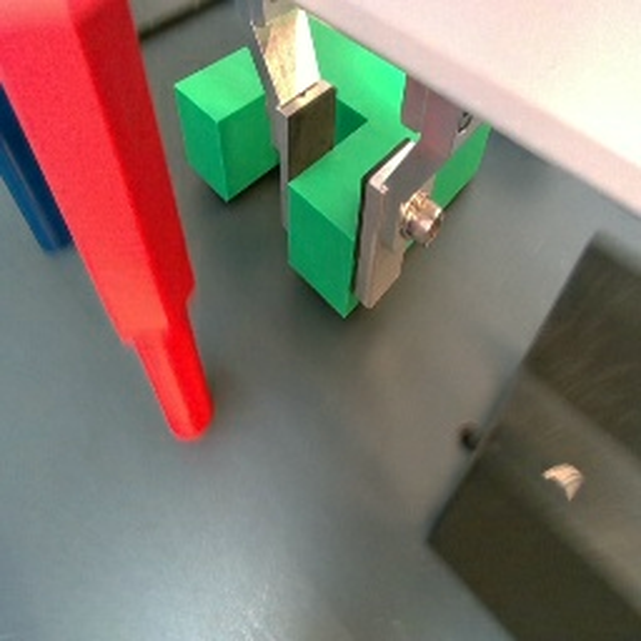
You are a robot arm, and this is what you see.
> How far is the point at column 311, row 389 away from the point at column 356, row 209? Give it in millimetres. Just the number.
51
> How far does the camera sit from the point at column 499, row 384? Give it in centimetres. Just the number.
14.0
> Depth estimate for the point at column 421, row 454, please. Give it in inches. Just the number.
5.0
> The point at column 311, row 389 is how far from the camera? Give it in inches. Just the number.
5.5
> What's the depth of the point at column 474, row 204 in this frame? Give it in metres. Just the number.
0.188
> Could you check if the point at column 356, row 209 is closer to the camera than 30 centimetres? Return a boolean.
True
